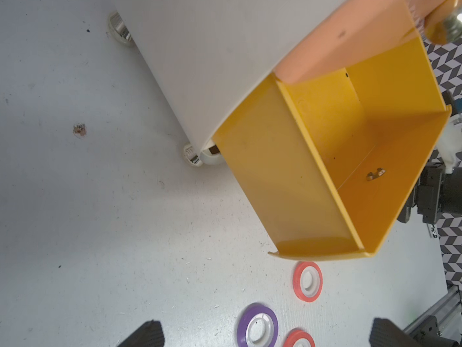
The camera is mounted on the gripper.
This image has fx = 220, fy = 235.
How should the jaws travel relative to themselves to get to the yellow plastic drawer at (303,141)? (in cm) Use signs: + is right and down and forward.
2.2, -6.5, 3.7

